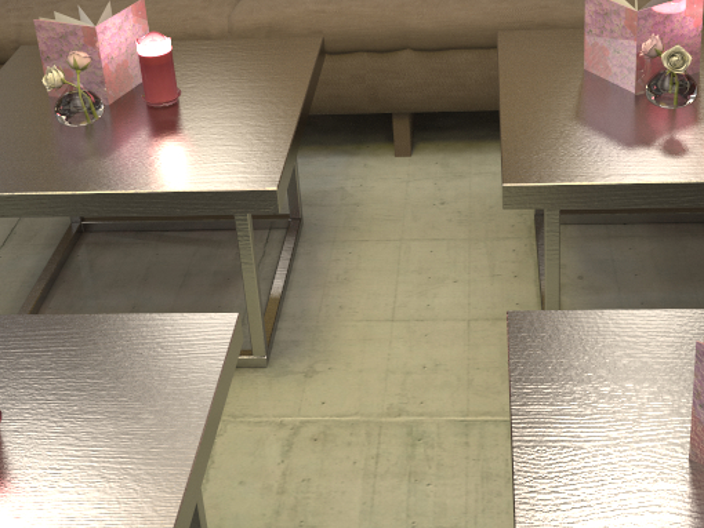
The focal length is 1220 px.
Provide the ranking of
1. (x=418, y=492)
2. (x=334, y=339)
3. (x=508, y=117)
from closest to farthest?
(x=418, y=492), (x=508, y=117), (x=334, y=339)

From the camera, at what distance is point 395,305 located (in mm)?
2397

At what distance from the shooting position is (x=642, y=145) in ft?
6.59

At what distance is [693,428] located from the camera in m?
1.35

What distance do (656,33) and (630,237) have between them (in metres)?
0.54

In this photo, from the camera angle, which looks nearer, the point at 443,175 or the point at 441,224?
the point at 441,224

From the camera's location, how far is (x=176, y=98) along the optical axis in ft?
7.47

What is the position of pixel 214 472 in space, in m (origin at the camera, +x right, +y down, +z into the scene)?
(-0.22, 0.33, 2.04)

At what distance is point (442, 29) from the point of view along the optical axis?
2686 mm

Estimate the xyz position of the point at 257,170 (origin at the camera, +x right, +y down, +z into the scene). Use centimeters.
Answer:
(-16, -16, 203)

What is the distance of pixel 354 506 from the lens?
195 centimetres

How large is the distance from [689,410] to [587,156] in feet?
2.11

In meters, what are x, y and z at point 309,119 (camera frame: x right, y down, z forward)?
(-0.11, -0.37, 3.14)

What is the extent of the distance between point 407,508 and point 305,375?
38 cm

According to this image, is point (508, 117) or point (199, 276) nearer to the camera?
point (508, 117)

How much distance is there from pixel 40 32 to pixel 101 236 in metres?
0.57

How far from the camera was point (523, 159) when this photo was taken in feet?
6.55

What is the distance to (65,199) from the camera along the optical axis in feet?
6.62

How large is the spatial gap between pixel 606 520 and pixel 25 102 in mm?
1477

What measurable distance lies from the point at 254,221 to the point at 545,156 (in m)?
0.86

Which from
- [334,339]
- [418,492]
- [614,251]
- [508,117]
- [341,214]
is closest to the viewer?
[418,492]

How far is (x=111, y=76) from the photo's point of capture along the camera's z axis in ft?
7.51
